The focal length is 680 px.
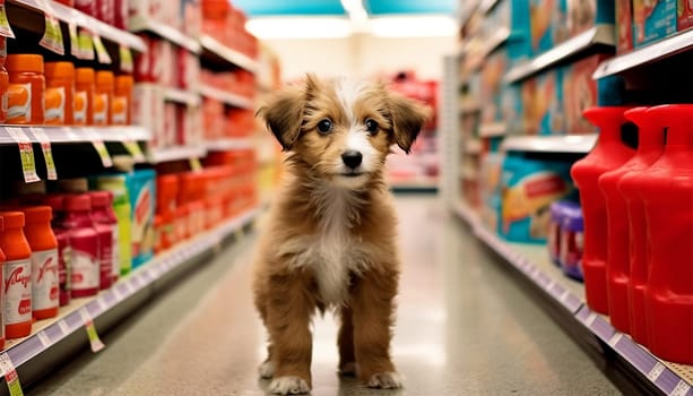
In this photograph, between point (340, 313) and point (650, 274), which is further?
point (340, 313)

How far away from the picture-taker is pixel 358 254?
82.6 inches

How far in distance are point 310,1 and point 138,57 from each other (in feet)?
24.3

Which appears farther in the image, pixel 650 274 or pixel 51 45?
pixel 51 45

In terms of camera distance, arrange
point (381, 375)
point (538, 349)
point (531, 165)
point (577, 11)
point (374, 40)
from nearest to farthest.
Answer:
point (381, 375) < point (538, 349) < point (577, 11) < point (531, 165) < point (374, 40)

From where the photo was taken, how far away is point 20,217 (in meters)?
2.03

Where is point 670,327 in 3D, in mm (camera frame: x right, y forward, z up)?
(844, 1766, -337)

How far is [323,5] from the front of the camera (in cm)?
1088

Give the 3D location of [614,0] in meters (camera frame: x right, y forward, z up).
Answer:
(1.09, 2.77, 0.81)

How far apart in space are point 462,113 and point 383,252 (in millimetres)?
5784

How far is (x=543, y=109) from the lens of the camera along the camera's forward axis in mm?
3871

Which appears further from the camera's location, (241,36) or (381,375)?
(241,36)

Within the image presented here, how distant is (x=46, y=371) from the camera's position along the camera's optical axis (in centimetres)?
232

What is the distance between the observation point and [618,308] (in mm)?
2135

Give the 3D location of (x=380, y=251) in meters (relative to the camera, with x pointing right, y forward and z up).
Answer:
(0.11, 2.11, -0.17)

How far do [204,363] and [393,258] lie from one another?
34.8 inches

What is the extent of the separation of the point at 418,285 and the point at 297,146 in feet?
6.52

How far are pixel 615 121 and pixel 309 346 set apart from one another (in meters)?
1.34

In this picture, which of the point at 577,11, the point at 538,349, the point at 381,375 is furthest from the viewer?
the point at 577,11

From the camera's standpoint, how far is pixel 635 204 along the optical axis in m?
1.92

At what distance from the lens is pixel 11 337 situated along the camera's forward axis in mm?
2037

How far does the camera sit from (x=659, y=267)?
5.85 feet

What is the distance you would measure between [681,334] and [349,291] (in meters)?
0.95
